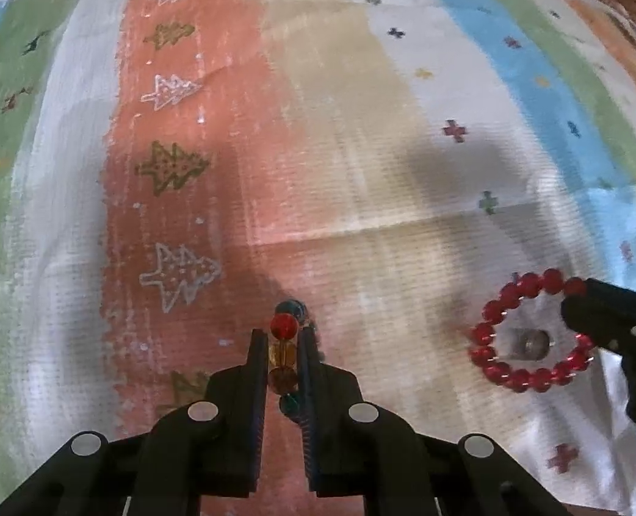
So which is further, the striped cloth @ column 336, row 123 or point column 132, row 481?
The striped cloth @ column 336, row 123.
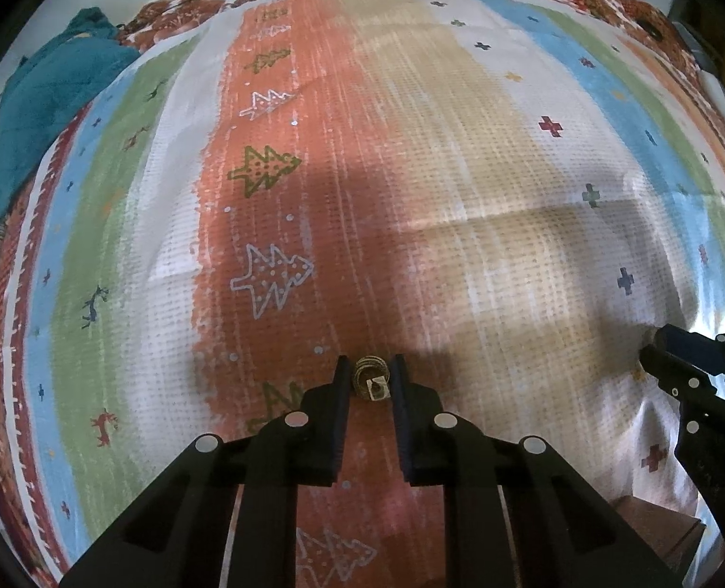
So which is further, the tag @ column 372, row 383 or the patterned cloth @ column 460, row 171?
The patterned cloth.
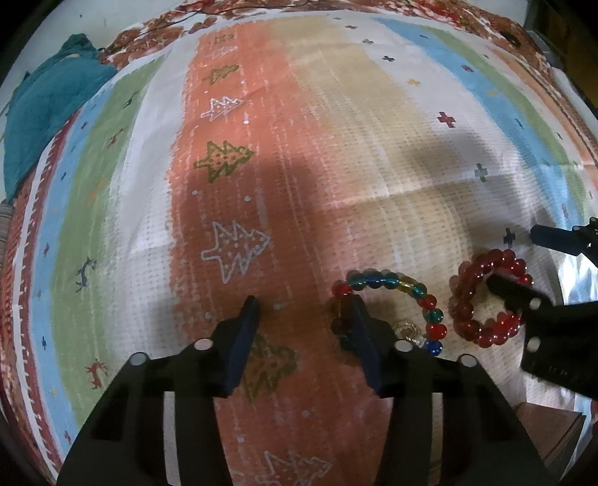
So which is further, the striped patterned cloth @ column 299, row 150 or the gold charm @ column 407, row 331?
The striped patterned cloth.
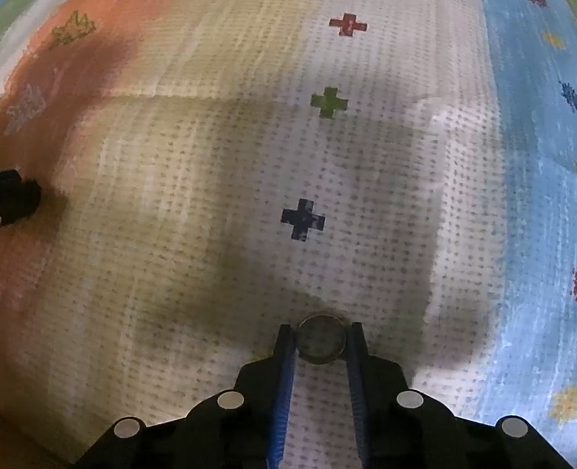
So which is further, point column 411, row 367 or point column 409, row 34?
Point column 409, row 34.
